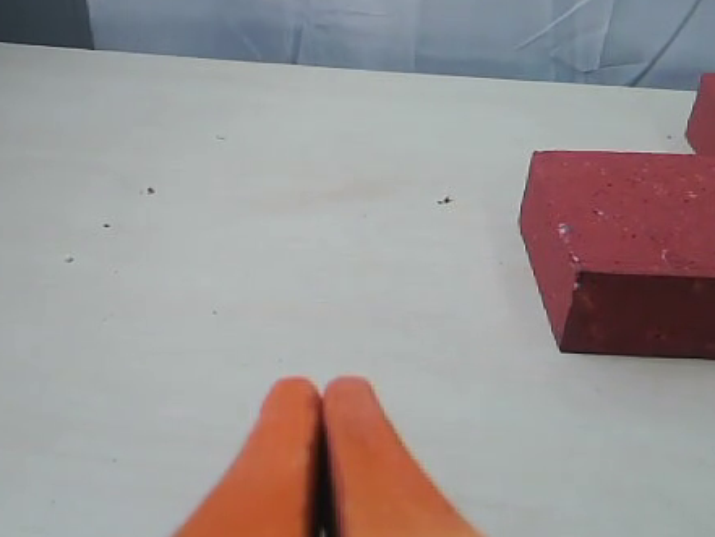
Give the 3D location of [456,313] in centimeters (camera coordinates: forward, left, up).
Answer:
(41.7, -5.1, -2.3)

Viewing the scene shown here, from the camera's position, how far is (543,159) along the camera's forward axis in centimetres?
45.3

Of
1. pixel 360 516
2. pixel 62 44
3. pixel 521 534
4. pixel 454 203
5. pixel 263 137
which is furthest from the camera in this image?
pixel 62 44

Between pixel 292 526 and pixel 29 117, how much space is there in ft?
1.860

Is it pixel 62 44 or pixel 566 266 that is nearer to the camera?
pixel 566 266

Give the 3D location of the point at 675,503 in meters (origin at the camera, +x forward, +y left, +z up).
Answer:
(0.330, -0.124, -0.092)

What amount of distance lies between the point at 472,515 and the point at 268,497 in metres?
0.251

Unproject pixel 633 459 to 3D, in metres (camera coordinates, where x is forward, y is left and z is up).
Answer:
(0.347, -0.114, -0.079)

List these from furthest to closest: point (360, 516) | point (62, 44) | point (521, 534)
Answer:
point (62, 44)
point (521, 534)
point (360, 516)

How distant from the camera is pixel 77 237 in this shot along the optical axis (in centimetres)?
45.4

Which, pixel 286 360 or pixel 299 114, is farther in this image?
pixel 299 114

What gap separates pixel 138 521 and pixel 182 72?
0.444 metres

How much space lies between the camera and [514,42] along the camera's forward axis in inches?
27.88

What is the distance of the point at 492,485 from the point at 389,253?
16.3cm

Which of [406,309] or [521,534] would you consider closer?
[521,534]

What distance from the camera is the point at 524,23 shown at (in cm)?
69.8

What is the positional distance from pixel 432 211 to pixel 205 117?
20.3 cm

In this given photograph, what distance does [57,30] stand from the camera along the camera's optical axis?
74.4cm

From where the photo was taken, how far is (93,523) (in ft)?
0.996

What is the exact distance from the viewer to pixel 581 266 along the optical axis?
37.2cm

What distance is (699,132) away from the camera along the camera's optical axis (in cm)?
57.8

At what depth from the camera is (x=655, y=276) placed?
37.1 centimetres

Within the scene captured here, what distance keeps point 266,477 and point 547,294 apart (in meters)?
0.350
